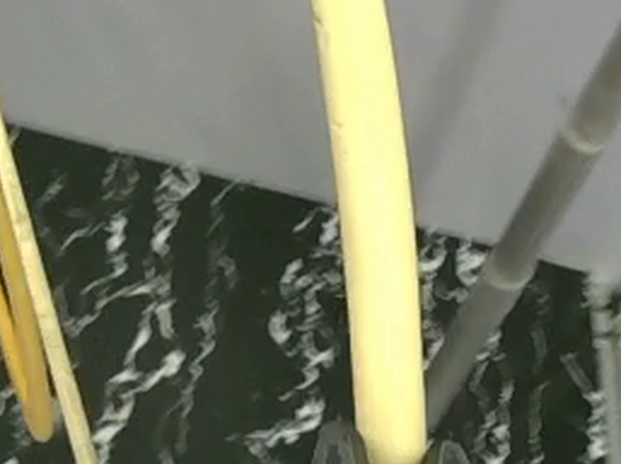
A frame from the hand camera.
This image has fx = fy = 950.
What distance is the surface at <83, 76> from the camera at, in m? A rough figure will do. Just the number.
0.75
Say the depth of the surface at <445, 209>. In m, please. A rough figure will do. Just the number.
0.82
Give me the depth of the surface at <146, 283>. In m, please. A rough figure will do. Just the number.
0.73
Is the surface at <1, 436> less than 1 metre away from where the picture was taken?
Yes
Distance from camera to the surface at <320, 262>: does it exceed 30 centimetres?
Yes
